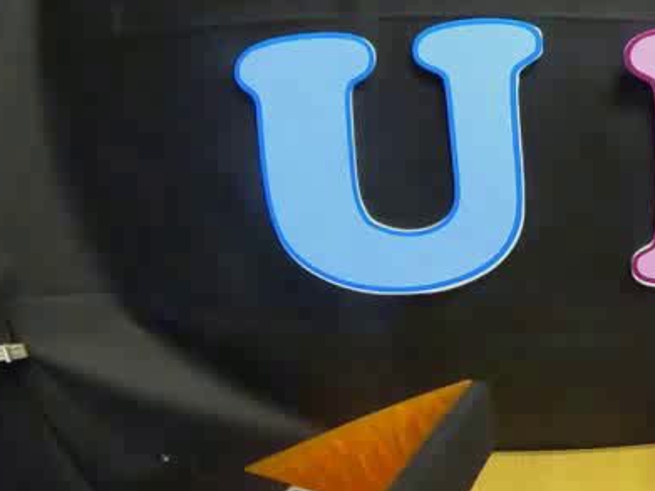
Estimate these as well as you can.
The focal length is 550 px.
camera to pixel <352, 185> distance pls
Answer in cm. Maybe 54 cm.
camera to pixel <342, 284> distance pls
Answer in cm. Maybe 59 cm.
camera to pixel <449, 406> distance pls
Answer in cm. Maybe 14 cm.
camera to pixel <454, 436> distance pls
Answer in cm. Maybe 13 cm.
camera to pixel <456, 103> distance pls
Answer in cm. Maybe 48 cm.
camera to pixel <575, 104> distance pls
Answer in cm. Maybe 43 cm.
